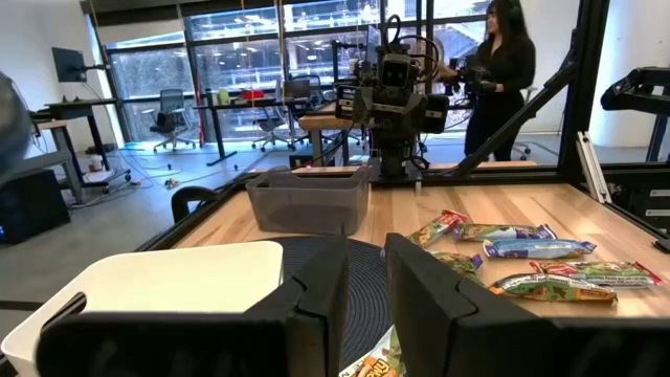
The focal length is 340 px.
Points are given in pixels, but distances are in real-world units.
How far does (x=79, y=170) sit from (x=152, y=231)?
1.545m

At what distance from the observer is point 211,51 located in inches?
171.97

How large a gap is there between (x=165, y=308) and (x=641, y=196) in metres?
0.897

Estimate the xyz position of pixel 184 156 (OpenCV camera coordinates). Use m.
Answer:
(-2.040, -0.472, 4.522)

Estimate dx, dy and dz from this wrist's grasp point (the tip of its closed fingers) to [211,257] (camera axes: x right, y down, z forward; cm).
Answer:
(-14.2, 5.0, 24.8)

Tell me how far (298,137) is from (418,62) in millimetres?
3779

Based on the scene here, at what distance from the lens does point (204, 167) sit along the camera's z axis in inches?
156.00

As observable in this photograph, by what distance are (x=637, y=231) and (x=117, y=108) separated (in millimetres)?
5556

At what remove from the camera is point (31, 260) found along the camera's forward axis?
7.665ft

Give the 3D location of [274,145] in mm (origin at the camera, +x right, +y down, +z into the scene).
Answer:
(-825, -619, 4491)

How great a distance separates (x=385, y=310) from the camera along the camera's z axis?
1.215ft

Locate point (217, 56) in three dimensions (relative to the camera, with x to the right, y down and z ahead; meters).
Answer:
(-1.554, -1.759, 4.369)

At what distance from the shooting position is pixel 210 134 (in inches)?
182.72

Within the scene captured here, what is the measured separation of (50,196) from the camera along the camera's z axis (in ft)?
9.315

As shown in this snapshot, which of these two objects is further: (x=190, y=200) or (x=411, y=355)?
(x=190, y=200)

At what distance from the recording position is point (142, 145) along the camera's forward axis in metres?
4.812

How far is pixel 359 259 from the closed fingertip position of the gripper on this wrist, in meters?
0.375

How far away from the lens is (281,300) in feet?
0.213

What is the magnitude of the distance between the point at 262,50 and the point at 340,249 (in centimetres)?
463.0

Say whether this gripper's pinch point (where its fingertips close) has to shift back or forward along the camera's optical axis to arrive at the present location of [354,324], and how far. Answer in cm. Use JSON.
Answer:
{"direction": "forward", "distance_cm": 24.4}

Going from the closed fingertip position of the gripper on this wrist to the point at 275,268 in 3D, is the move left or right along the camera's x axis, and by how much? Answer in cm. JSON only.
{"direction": "left", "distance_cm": 6.7}

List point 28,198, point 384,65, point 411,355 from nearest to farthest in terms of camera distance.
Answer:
1. point 411,355
2. point 384,65
3. point 28,198

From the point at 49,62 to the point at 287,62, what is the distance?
274.3 cm

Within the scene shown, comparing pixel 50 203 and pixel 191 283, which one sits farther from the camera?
pixel 50 203

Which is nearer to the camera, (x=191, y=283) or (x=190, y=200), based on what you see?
(x=191, y=283)

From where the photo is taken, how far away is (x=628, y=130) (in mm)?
3556

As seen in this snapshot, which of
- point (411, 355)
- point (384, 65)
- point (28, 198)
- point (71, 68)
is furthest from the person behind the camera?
point (71, 68)
